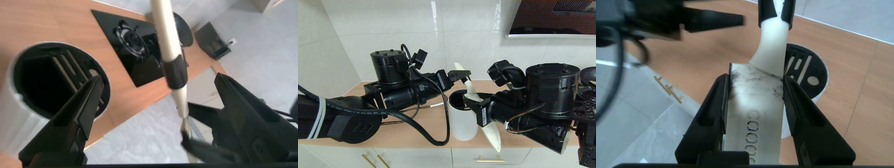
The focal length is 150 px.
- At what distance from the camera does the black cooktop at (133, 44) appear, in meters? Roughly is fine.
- Approximately 0.79 metres
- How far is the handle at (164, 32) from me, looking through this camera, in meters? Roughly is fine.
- Approximately 0.11 metres
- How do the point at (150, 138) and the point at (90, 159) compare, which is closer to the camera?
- The point at (90, 159)
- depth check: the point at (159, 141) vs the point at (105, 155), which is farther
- The point at (159, 141)
